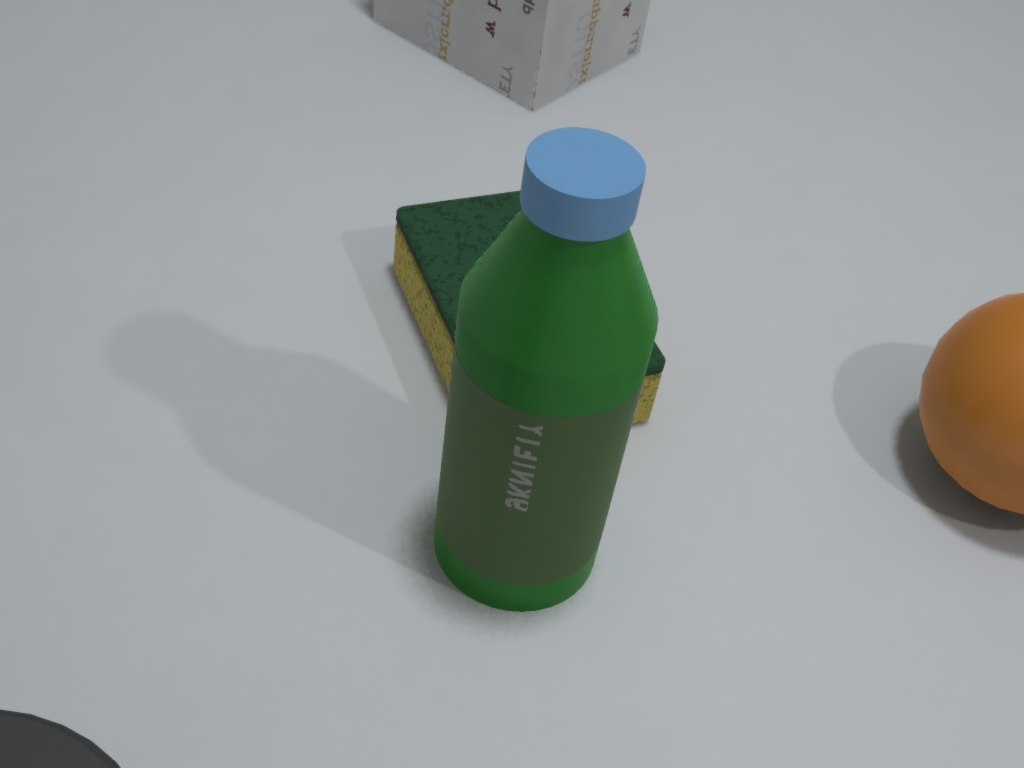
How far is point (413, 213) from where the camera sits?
0.47m

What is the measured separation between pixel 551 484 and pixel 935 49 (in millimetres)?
470

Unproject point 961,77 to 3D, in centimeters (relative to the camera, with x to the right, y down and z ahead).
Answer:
(25.1, -17.1, 66.4)

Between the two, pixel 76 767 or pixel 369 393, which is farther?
pixel 369 393

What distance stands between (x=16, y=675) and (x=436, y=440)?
15.8cm

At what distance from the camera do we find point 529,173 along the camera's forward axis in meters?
0.29

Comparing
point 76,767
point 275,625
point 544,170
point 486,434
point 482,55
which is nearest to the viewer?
point 76,767

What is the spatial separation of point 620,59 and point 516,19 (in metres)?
0.09

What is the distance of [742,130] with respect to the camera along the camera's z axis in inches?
23.64

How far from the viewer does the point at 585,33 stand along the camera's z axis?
1.933 ft

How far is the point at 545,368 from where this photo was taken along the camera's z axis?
30.7 centimetres

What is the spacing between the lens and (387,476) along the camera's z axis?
1.371 ft

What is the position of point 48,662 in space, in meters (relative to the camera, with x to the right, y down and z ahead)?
(-0.138, 0.083, 0.354)

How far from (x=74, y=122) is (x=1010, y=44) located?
522mm

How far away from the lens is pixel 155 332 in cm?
45.5

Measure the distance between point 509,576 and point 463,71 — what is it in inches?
12.81

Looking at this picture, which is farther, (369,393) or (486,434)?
(369,393)

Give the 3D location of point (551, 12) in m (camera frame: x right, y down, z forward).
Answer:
(0.018, -0.173, 0.555)

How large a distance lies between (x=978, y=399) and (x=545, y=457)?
16.5 cm

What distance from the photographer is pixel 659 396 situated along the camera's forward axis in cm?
46.1

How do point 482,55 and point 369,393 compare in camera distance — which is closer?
point 369,393

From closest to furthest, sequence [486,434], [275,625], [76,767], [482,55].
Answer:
[76,767], [486,434], [275,625], [482,55]

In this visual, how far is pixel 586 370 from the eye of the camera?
12.13 inches
